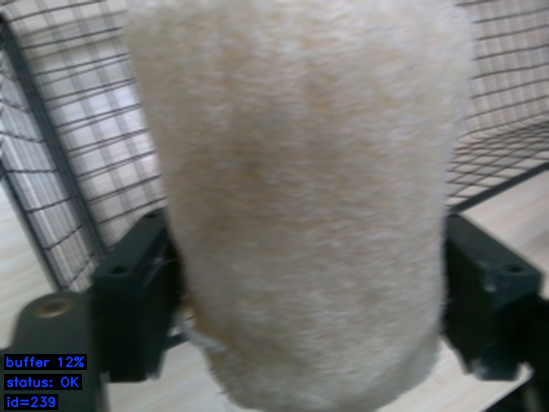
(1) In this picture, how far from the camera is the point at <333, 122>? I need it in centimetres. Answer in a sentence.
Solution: The point at <333, 122> sits 4.9 cm from the camera.
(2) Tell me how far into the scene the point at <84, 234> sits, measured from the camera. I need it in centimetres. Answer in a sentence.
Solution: The picture puts the point at <84, 234> at a depth of 18.4 cm.
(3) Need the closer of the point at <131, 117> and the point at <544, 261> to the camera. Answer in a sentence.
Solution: Comparing the point at <131, 117> and the point at <544, 261>, the smaller distance from the camera belongs to the point at <131, 117>.
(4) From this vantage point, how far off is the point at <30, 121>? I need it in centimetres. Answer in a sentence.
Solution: The estimated depth of the point at <30, 121> from the camera is 17.5 cm.
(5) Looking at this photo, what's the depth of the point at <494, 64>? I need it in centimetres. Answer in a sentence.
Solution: Seen from the camera, the point at <494, 64> lies at a depth of 27.2 cm.
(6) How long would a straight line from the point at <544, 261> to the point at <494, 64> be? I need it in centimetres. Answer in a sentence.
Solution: A straight line from the point at <544, 261> to the point at <494, 64> would be 16.2 cm long.
